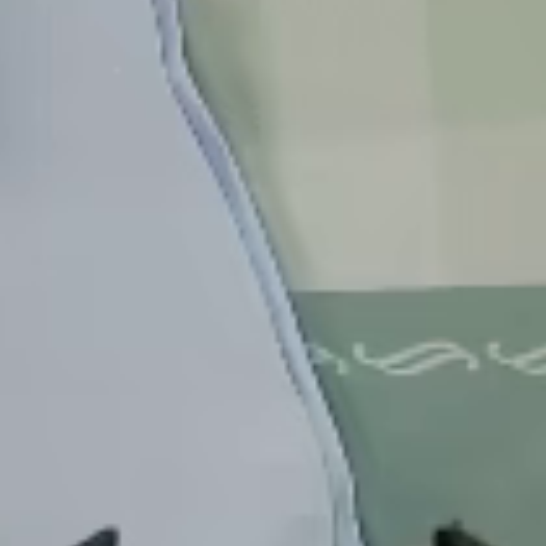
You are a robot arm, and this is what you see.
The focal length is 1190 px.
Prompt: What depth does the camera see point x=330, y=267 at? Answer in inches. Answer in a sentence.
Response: Point x=330, y=267 is at a depth of 12.7 inches.

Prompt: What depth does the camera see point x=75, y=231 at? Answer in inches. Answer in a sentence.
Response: Point x=75, y=231 is at a depth of 13.5 inches.

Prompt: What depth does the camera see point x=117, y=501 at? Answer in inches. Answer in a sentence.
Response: Point x=117, y=501 is at a depth of 14.8 inches.

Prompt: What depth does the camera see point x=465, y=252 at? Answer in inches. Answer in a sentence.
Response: Point x=465, y=252 is at a depth of 12.2 inches.

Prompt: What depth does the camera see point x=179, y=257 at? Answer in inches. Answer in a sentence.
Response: Point x=179, y=257 is at a depth of 13.2 inches.

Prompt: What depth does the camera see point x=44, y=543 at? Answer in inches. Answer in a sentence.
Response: Point x=44, y=543 is at a depth of 15.4 inches.

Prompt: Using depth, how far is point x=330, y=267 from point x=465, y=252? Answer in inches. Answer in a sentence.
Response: As the crow flies, point x=330, y=267 to point x=465, y=252 is 1.5 inches.

